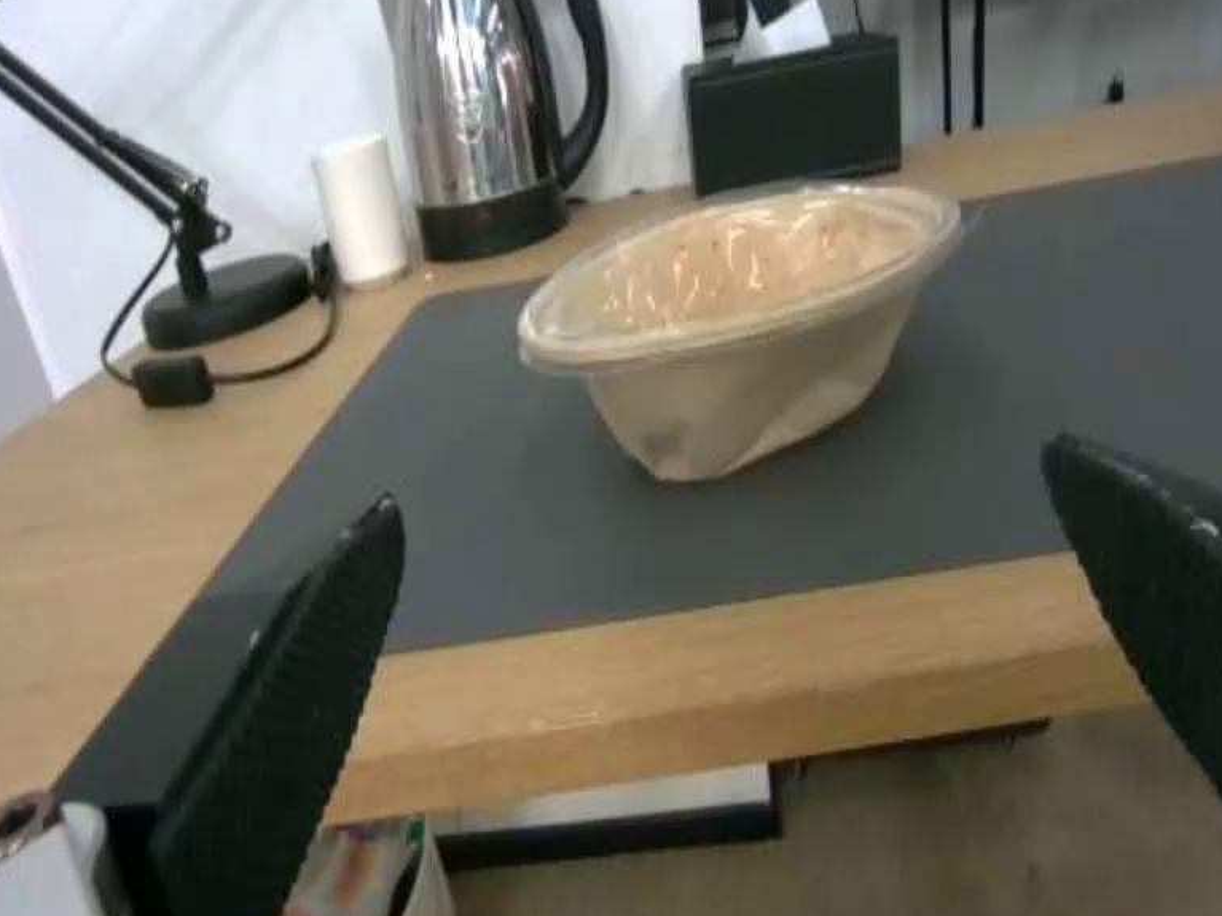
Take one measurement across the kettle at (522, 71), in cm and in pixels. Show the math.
True span ~ 19.7 cm
Edges: (398, 94), (606, 57)
Span in the image = sqrt((606 - 398)**2 + (94 - 57)**2) = 211 px
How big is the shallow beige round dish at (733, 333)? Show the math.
True span ~ 14.6 cm
Edges: (586, 383), (935, 266)
Span in the image = sqrt((935 - 586)**2 + (383 - 266)**2) = 368 px
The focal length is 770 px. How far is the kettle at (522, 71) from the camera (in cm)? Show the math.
Distance = focal length * true span / span in the image = 770 * 19.7 / 211 = 71.9 cm
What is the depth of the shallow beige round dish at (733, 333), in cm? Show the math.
Distance = focal length * true span / span in the image = 770 * 14.6 / 368 = 30.5 cm
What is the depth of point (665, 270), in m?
0.40
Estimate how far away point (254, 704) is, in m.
0.08
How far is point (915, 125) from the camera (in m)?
2.80
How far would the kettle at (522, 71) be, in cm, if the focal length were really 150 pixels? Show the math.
Distance = focal length * true span / span in the image = 150 * 19.7 / 211 = 14.0 cm
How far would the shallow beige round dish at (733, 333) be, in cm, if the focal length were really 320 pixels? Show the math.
Distance = focal length * true span / span in the image = 320 * 14.6 / 368 = 12.7 cm
